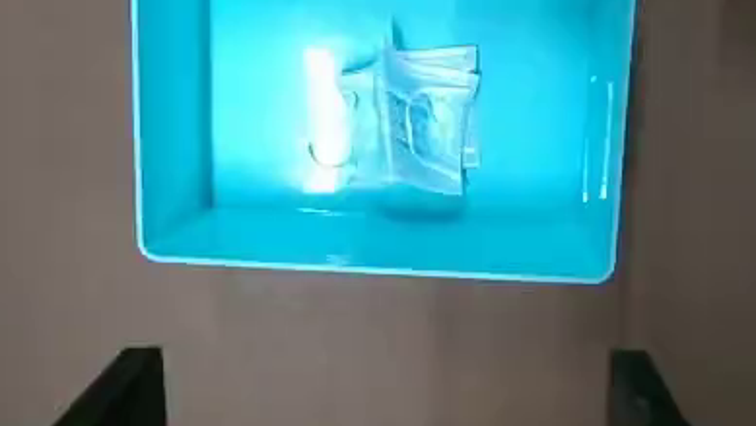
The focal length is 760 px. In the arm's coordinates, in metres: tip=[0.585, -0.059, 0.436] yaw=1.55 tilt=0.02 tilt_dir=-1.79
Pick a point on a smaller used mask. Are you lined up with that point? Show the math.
Smaller used mask: pixel (424, 119)
Where the gripper would land: (442, 115)
Error right in the picture ~ -0.014 m
Error up in the picture ~ -0.002 m
Picture right, in the arm's axes = (cos(yaw), sin(yaw)) = (cos(1.55), sin(1.55)) = (0.021, 1.000)
Picture up, in the arm's axes = (-sin(yaw), cos(yaw)) = (-1.000, 0.021)
Move = error right * picture right + error up * picture up = -0.014 * (0.021, 1.000) + (-0.002) * (-1.000, 0.021) = (0.002, -0.014) m
Goal = tip + move = (0.585, -0.059) + (0.002, -0.014) = (0.587, -0.073) m
Distance to move = sqrt(0.002**2 + (-0.014)**2) = 0.014 m
Lined up (within 0.02 m)? 0.014 < 0.02, so yes
